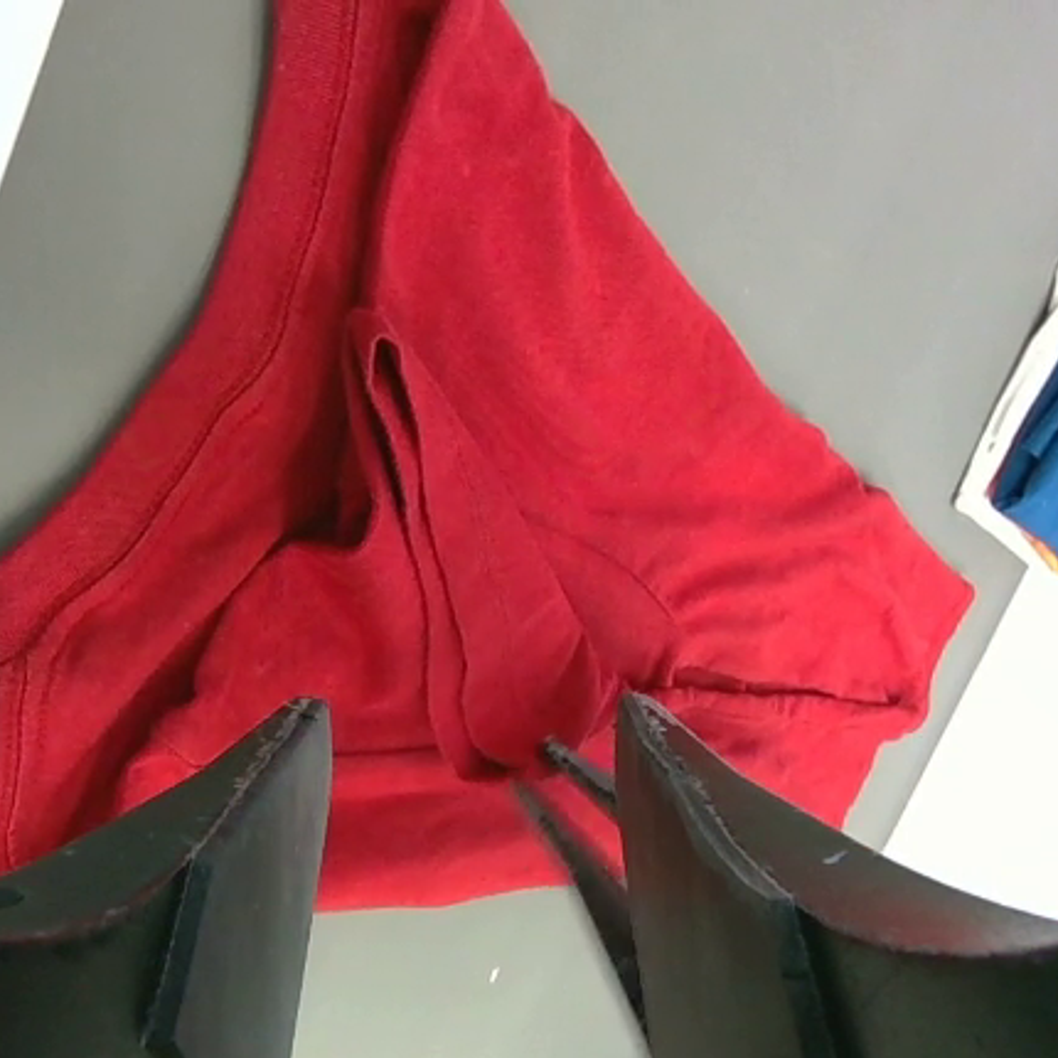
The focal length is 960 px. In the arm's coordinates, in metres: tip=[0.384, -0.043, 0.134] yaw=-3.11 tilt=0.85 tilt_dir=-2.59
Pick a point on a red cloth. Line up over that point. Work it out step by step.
Red cloth: at (453, 478)
Where the gripper would land: (135, 515)
Gap right in the image: about 0.080 m
Gap up in the image: about -0.007 m, after correcting for the viewing angle (in raw pixels, the point is above the landing spot)
Image right, in the arm's axes = (cos(yaw), sin(yaw)) = (cos(-3.11), sin(-3.11)) = (-1.000, -0.032)
Image up, in the arm's axes = (-sin(yaw), cos(yaw)) = (0.032, -1.000)
Move = gap right * image right + gap up * image up = 0.080 * (-1.000, -0.032) + (-0.007) * (0.032, -1.000) = (-0.080, 0.004) m
New position = tip + move = (0.384, -0.043) + (-0.080, 0.004) = (0.304, -0.039) m
Length of the move = sqrt((-0.080)^2 + 0.004^2) = 0.080 m
Lined up to begin with (within 0.02 m)? 0.080 >= 0.02, so no
